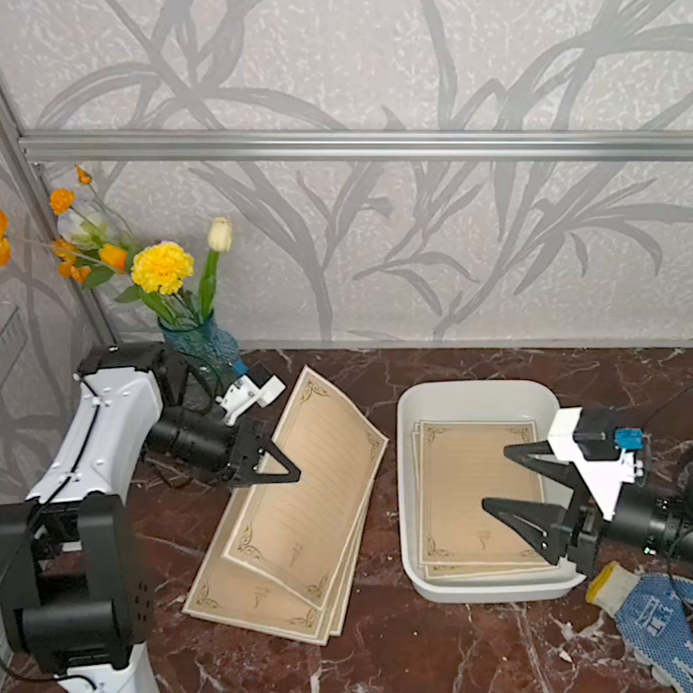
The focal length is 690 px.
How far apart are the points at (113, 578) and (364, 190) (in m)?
0.71
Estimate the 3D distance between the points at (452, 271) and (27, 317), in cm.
66.1
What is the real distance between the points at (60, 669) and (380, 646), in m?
0.44
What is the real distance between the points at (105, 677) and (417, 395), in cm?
62.6
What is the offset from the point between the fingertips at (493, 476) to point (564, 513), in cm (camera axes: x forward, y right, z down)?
-6.9, 4.7, 2.1
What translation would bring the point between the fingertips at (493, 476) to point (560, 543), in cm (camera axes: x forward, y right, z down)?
-6.0, 4.5, 4.6
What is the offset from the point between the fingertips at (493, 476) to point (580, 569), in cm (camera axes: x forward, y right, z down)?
-4.1, 6.6, 7.2
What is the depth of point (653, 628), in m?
0.90
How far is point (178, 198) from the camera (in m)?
1.05
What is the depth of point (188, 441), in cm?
74.7
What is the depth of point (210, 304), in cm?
100.5
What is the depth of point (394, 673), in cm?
87.1
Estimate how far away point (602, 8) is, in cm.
85.4
